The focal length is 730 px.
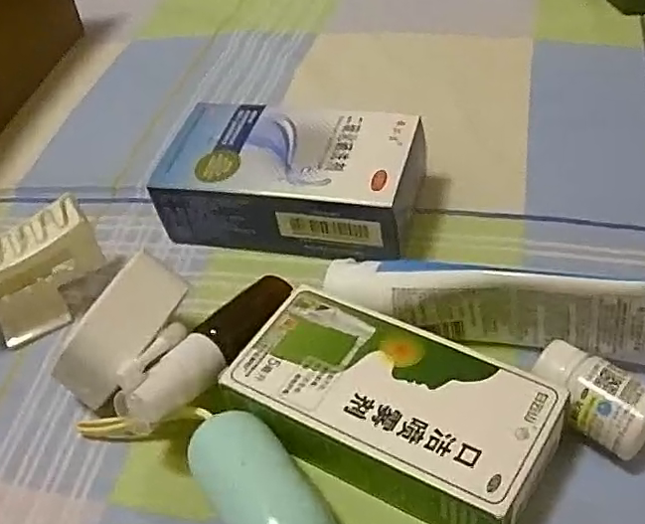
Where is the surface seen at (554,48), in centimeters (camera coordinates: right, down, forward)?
(15.0, -14.2, 45.5)

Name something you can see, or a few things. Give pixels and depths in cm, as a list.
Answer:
- toothpaste tube (497, 304): 28.3 cm
- green-white carton (393, 419): 24.8 cm
- small white bottle (611, 399): 24.6 cm

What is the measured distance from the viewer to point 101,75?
1.671ft

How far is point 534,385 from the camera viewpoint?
9.83 inches

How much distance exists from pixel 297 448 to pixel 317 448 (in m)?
0.014

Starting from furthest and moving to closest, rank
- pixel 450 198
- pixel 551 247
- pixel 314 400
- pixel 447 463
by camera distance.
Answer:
pixel 450 198, pixel 551 247, pixel 314 400, pixel 447 463

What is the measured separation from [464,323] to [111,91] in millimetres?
314

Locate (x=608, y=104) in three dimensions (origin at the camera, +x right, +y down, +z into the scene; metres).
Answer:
(0.167, -0.096, 0.409)

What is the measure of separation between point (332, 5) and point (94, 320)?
346mm

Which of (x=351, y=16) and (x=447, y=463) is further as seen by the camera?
(x=351, y=16)

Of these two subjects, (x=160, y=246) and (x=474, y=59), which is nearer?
(x=160, y=246)

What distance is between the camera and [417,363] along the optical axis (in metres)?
0.263

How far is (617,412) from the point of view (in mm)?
244

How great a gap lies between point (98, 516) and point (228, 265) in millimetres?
138

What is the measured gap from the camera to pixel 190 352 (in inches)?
10.92

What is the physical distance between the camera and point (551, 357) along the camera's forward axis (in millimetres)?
262

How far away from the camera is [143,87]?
19.11 inches

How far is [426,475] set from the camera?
231 millimetres
